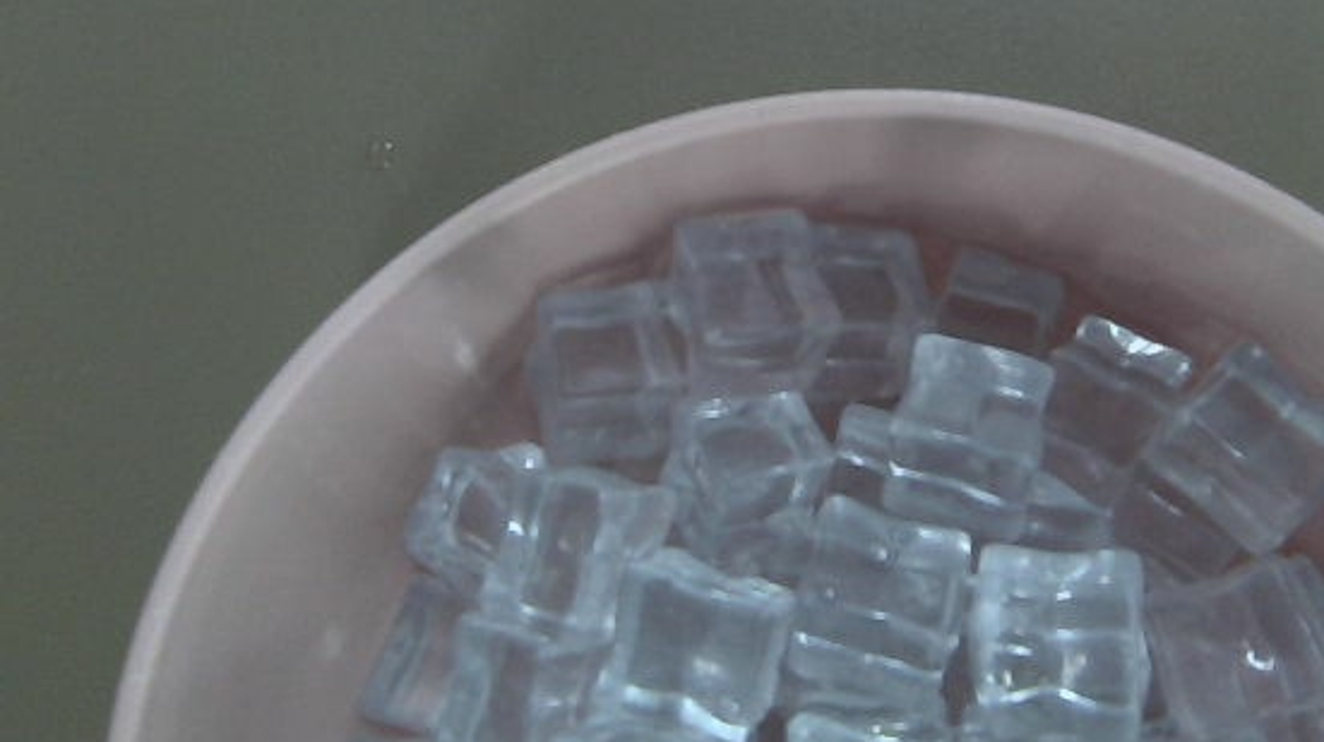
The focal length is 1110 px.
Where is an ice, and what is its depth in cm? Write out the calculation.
Pixel: (606, 358)
Opposite edges: (599, 289), (615, 464)
Apparent span = √((615 − 599)² + (464 − 289)²) = 176 px
Physical span ≈ 3.0 cm
Depth = focal length × physical span / apparent span = 1110 × 3.0 / 176 = 18.9 cm
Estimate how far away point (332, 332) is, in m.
0.146
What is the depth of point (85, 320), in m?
0.252
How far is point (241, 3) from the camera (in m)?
0.254
